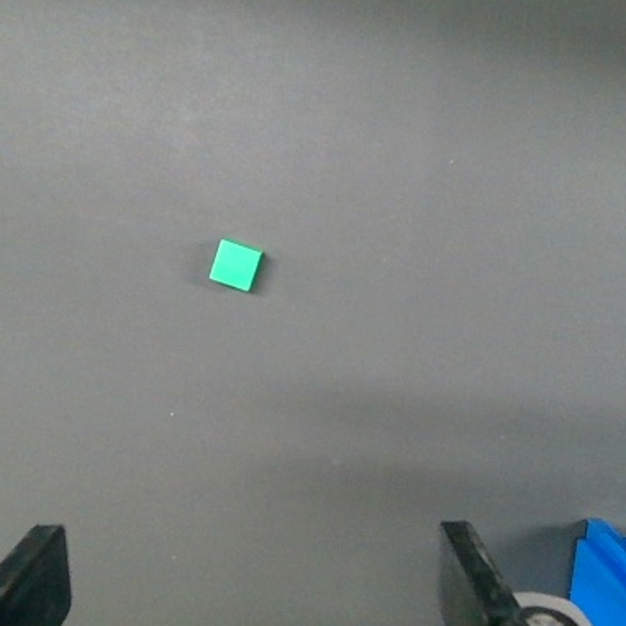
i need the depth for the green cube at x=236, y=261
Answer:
54.4 centimeters
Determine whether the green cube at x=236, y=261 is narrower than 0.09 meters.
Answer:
yes
